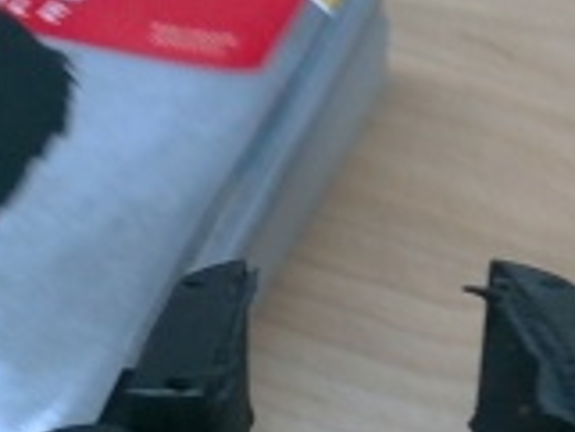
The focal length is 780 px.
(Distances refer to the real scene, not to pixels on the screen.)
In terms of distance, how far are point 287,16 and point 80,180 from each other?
68mm

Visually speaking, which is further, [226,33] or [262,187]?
[226,33]

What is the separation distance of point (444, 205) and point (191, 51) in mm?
71

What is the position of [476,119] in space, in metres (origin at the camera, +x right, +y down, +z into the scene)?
(0.051, -0.026, 0.212)

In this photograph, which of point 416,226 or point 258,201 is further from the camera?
point 416,226

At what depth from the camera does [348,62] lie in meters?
0.191

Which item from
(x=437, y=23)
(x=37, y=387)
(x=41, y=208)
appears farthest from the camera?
(x=437, y=23)

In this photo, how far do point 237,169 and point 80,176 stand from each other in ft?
0.106

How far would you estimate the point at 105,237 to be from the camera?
15.1 cm

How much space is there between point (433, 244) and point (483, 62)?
7.1 cm

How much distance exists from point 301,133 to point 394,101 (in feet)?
0.178

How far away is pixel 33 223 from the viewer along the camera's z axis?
154 mm

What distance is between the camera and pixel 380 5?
204 millimetres

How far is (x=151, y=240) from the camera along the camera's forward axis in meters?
0.151

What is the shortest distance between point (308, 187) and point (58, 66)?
65 mm

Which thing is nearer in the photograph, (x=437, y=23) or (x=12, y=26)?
(x=12, y=26)

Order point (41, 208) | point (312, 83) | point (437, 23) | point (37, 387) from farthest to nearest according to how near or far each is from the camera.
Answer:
point (437, 23)
point (312, 83)
point (41, 208)
point (37, 387)

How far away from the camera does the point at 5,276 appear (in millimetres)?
145

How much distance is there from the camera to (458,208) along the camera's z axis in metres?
0.191

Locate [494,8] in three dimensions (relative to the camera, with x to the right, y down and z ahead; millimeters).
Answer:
(64, -64, 245)

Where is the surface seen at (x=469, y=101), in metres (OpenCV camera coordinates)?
(0.050, -0.031, 0.217)

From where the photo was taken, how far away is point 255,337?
0.556 feet

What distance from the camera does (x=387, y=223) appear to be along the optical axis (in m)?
0.189
